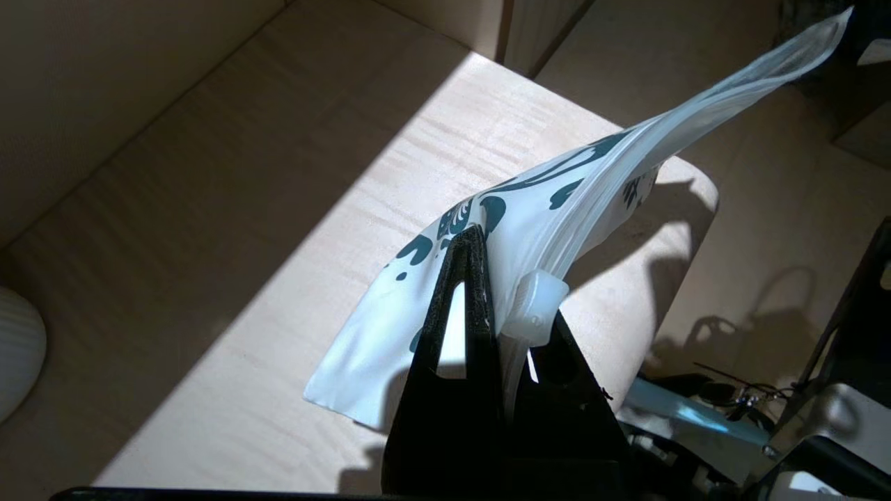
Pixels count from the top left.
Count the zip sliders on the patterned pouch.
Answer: Just one.
distance camera the little white zip slider at pixel (532,312)
Use a full sentence.
Answer: Measured from the camera, the little white zip slider at pixel (532,312) is 8.4 cm away.
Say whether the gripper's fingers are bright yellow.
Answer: No, they're black.
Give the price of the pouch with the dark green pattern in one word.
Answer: Unknown; the photo can't tell.
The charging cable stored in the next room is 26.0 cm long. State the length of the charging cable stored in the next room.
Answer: The charging cable is 26.0 cm long.
Quick question, how long is the little white zip slider at pixel (532,312)? Use a full sentence.
Answer: The estimated length of the little white zip slider at pixel (532,312) is 1.4 cm.
